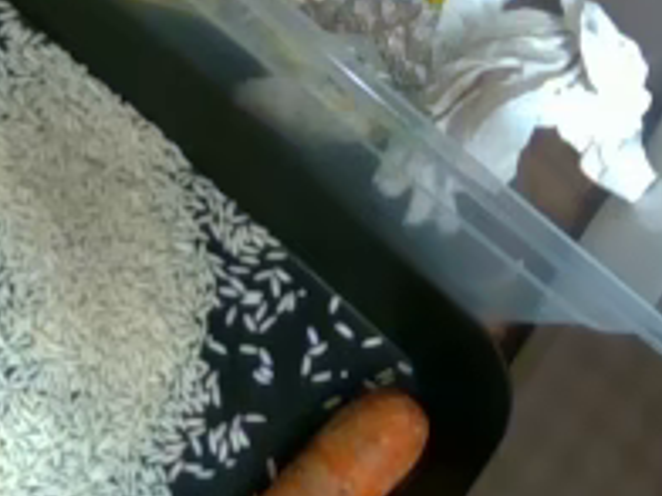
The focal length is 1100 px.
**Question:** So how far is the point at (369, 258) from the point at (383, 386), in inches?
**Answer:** Close to 1.7 inches.

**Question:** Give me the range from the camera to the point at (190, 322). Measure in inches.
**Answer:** Somewhere near 13.4 inches.

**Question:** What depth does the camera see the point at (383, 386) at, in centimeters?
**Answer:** It's about 36.3 centimeters away.

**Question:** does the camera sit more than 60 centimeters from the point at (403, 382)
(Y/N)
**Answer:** N

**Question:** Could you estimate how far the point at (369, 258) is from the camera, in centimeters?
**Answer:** Close to 34.9 centimeters.

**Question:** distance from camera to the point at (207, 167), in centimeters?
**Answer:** 34.5 centimeters.

